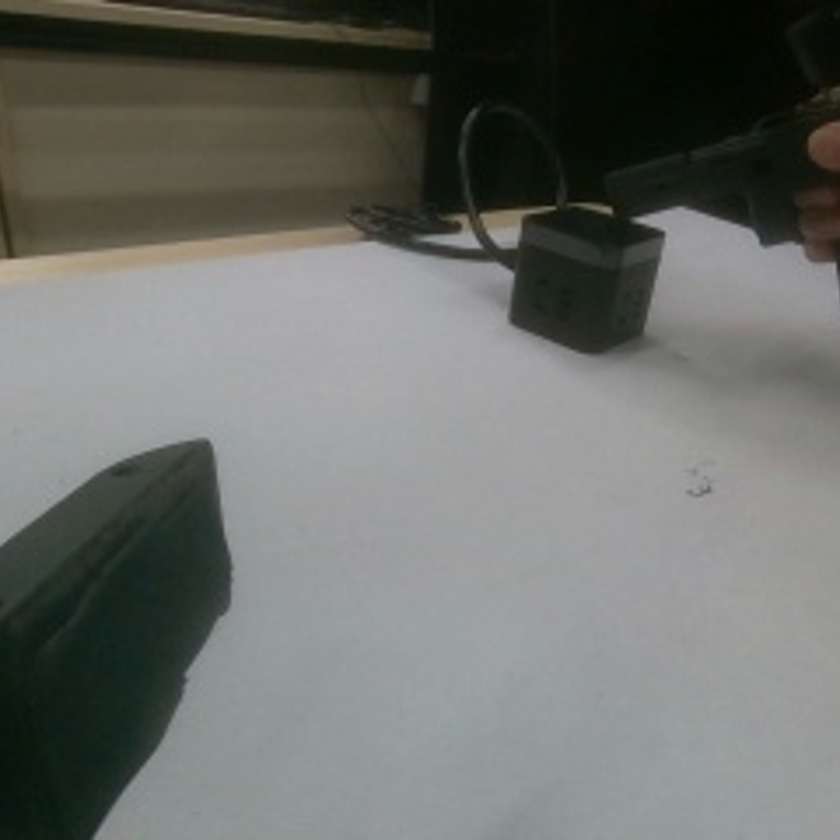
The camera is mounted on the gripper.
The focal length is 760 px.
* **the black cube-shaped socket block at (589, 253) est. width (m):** 0.07
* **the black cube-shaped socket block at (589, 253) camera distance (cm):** 37
